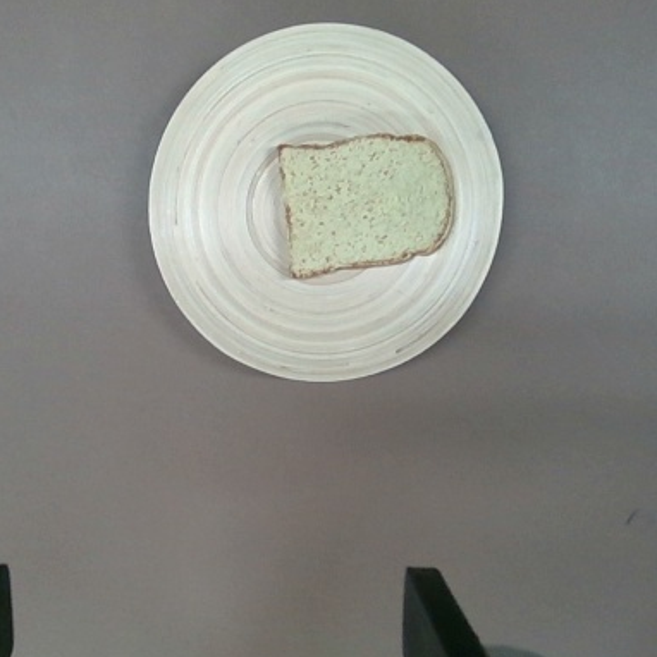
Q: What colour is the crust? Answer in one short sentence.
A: The crust is brown.
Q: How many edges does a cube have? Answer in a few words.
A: It has twelve edges.
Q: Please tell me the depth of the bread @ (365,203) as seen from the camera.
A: 0.576 m.
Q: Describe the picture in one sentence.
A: A slice of bread lies on a round, pale plate on a plain greyish surface, with dark gripper parts at the bottom edge.
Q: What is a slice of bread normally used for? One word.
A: Eating
